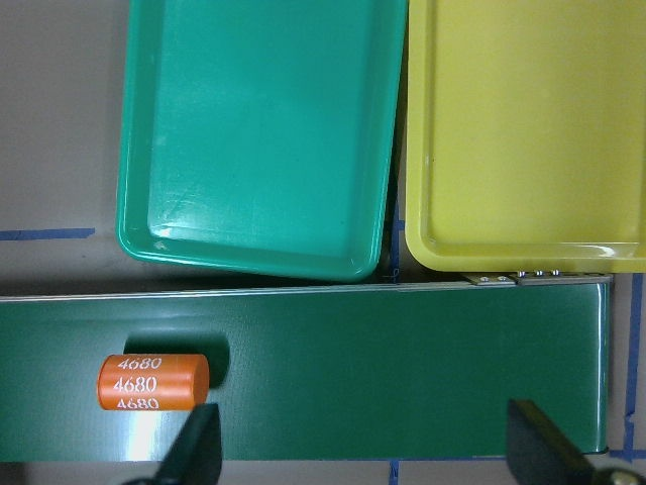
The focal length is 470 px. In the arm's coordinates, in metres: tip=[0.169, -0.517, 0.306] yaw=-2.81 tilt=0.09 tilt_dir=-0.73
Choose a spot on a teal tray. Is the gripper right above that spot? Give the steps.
Teal tray: at (258, 101)
Spot straight below the gripper: (352, 300)
Error right in the picture ≈ -0.085 m
Error up in the picture ≈ 0.185 m
Picture right, in the arm's axes = (cos(yaw), sin(yaw)) = (cos(-2.81), sin(-2.81)) = (-0.946, -0.326)
Picture up, in the arm's axes = (-sin(yaw), cos(yaw)) = (0.326, -0.946)
Move = error right × picture right + error up × picture up = -0.085 × (-0.946, -0.326) + 0.185 × (0.326, -0.946) = (0.141, -0.147) m
New position = tip + move = (0.169, -0.517) + (0.141, -0.147) = (0.310, -0.664) m
Distance to move = √(0.141² + (-0.147)²) = 0.204 m
Lined up (within 0.02 m)? 0.204 ≥ 0.02, so no
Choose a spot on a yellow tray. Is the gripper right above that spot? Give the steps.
Yellow tray: at (526, 161)
Spot straight below the gripper: (352, 300)
Error right in the picture ≈ 0.169 m
Error up in the picture ≈ 0.120 m
Picture right, in the arm's axes = (cos(yaw), sin(yaw)) = (cos(-2.81), sin(-2.81)) = (-0.946, -0.326)
Picture up, in the arm's axes = (-sin(yaw), cos(yaw)) = (0.326, -0.946)
Move = error right × picture right + error up × picture up = 0.169 × (-0.946, -0.326) + 0.120 × (0.326, -0.946) = (-0.121, -0.169) m
New position = tip + move = (0.169, -0.517) + (-0.121, -0.169) = (0.048, -0.686) m
Distance to move = √((-0.121)² + (-0.169)²) = 0.208 m
Lined up (within 0.02 m)? 0.208 ≥ 0.02, so no
